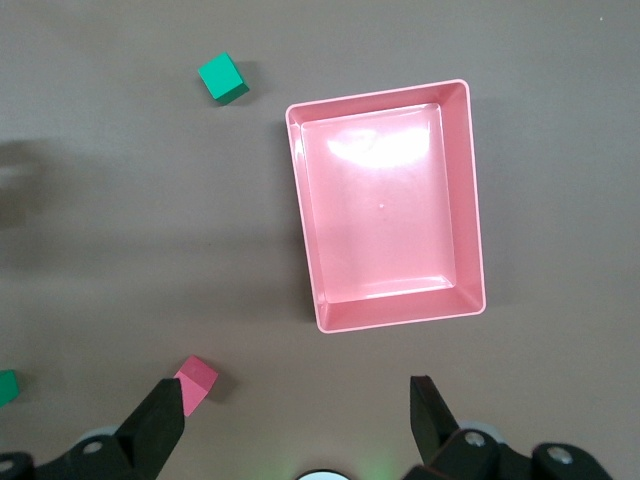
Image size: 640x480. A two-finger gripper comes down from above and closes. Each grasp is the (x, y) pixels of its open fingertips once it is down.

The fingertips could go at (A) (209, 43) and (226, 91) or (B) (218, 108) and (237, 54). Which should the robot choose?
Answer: B

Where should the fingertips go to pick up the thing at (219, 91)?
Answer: [[206, 92], [247, 68]]

